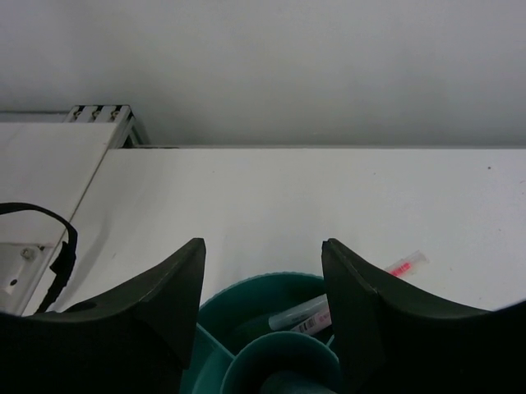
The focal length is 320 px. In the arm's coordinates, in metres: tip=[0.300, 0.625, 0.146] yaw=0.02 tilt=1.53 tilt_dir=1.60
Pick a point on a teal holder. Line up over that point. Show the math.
Teal holder: at (256, 295)
Going straight down, the gripper lands at: (271, 315)
Gap right in the image ≈ -0.010 m
Gap up in the image ≈ 0.009 m
Image right, in the arm's axes = (cos(yaw), sin(yaw)) = (cos(0.02), sin(0.02)) = (1.000, 0.020)
Image up, in the arm's axes = (-sin(yaw), cos(yaw)) = (-0.020, 1.000)
Move = gap right × image right + gap up × image up = -0.010 × (1.000, 0.020) + 0.009 × (-0.020, 1.000) = (-0.010, 0.009) m
Target = tip + move = (0.300, 0.625) + (-0.010, 0.009) = (0.290, 0.634) m
Distance to move = √((-0.010)² + 0.009²) = 0.013 m
Already lined up (within 0.02 m)? 0.013 < 0.02, so yes
